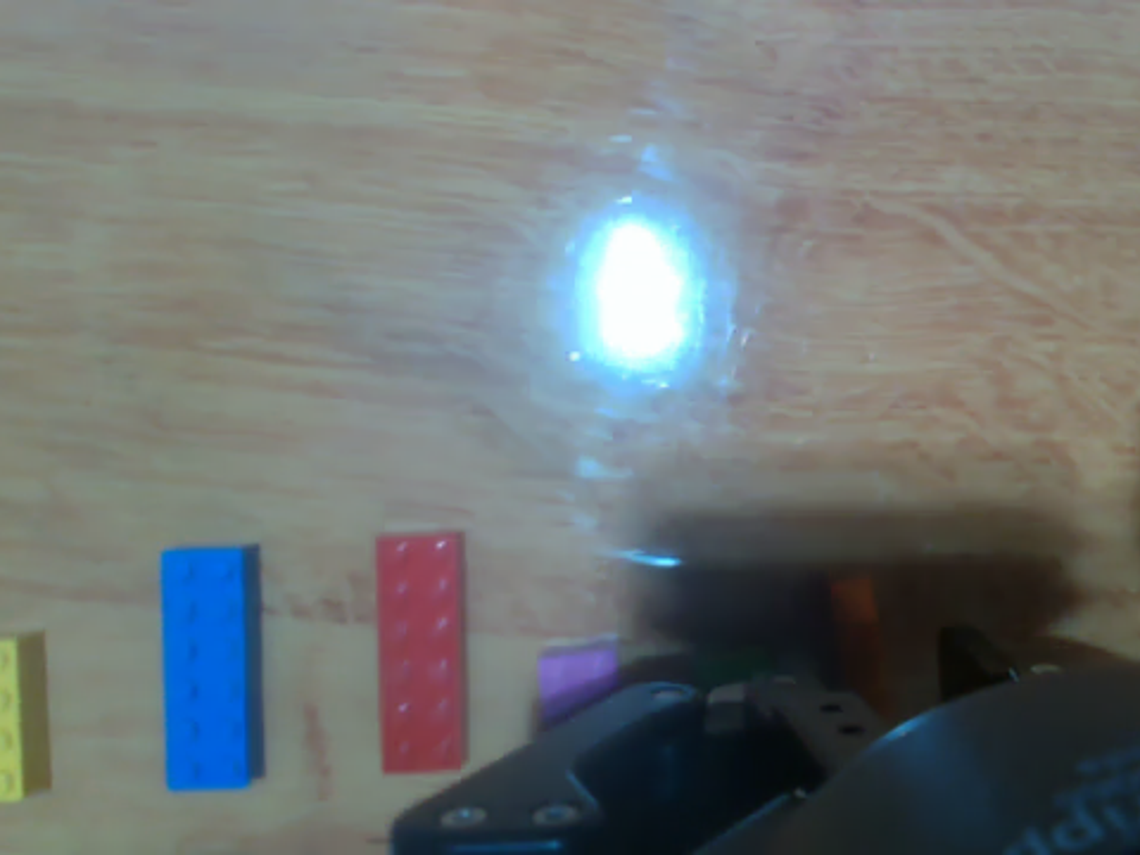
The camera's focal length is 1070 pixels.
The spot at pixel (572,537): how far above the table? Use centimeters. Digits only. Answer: 0.0
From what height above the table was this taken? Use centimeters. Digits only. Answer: 23.0
